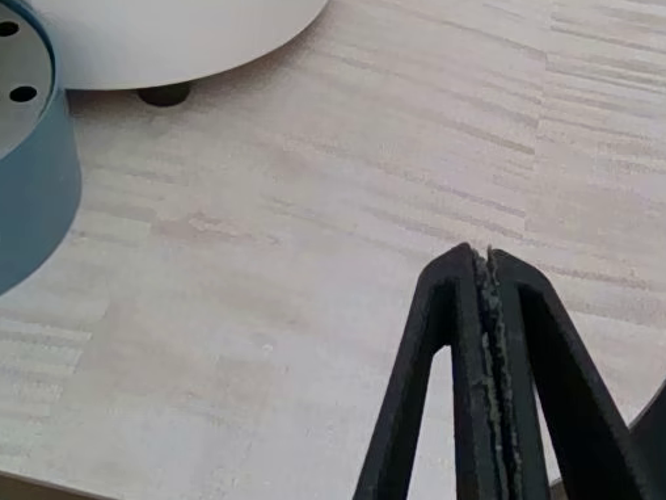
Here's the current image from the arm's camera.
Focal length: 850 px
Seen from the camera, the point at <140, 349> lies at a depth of 25 centimeters.
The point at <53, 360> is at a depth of 25 centimeters.
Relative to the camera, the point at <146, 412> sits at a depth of 24 centimeters.
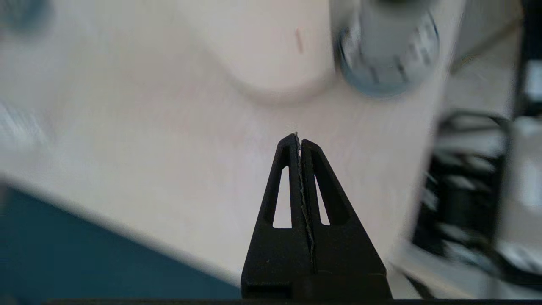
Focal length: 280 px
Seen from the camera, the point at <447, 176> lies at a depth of 83 centimeters.
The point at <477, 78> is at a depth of 103 centimeters.
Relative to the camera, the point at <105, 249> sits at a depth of 79 centimeters.
